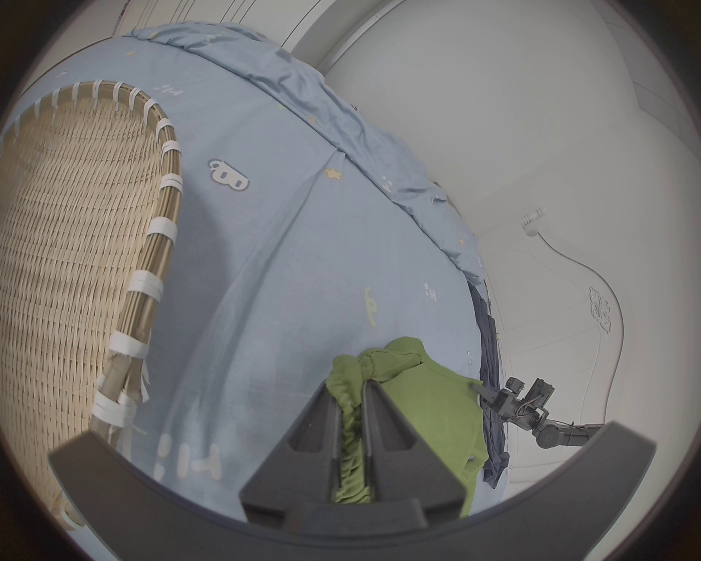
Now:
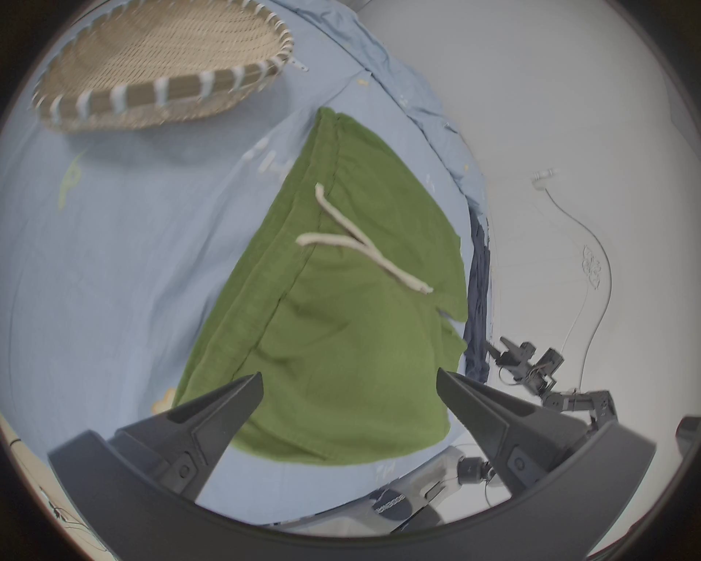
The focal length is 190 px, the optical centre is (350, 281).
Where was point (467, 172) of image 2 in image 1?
[463, 248]
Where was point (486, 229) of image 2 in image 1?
[486, 295]
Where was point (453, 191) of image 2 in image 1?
[452, 276]
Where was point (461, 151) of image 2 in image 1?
[454, 224]
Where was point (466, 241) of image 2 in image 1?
[473, 334]
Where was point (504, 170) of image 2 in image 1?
[491, 218]
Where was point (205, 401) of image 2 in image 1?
on the gripper
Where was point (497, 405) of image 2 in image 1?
on the gripper
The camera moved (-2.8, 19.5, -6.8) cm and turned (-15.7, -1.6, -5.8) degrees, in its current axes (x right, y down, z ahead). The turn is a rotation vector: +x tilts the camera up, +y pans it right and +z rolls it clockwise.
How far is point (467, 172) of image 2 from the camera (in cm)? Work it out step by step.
In image 1: (463, 248)
Lens distortion: too large to triangulate
Depth by eye ≈ 62.1 cm
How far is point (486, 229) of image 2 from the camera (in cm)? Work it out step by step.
In image 1: (486, 295)
Lens distortion: too large to triangulate
Depth by eye ≈ 91.4 cm
